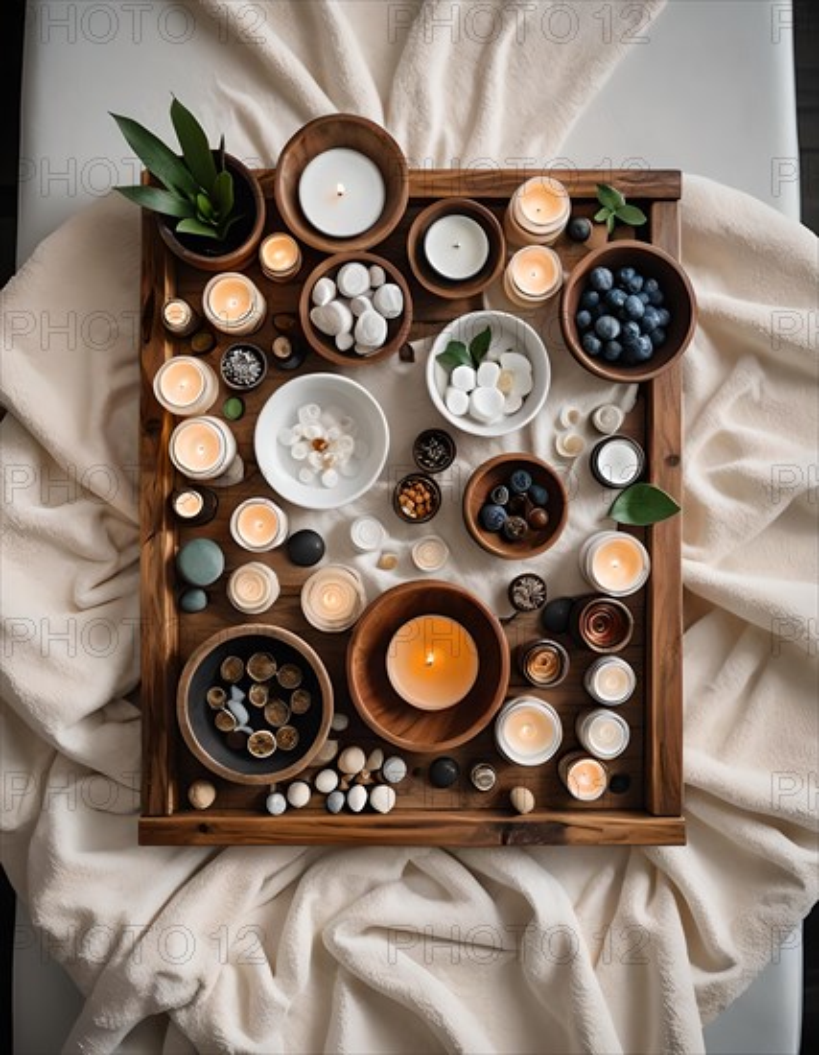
<question>With the gripper opened to 2 inches, will the bowl of white stones near 321,440 fit between the fingers? Answer yes or no.</question>
<answer>no</answer>
<question>Before the grasp: does the bowl of blueberries near 628,311 fit within a 3 inches grip aperture? Answer yes or no.</question>
<answer>no</answer>
<question>Is the wooden tray near 417,793's width under 10 inches? Answer yes or no.</question>
<answer>no</answer>
<question>How far is the wooden bowl near 386,697 from me, looking through this camera?</question>
<answer>approximately 38.6 inches</answer>
<question>Estimate the distance that separates the lit candle near 432,662 and the wooden bowl near 386,697.</question>
<answer>approximately 1.7 inches</answer>
<question>need width of the lit candle near 432,662</question>
<answer>approximately 2.7 inches</answer>
<question>Edge to edge, how wide is the wooden bowl near 386,697?</question>
<answer>approximately 4.9 inches</answer>
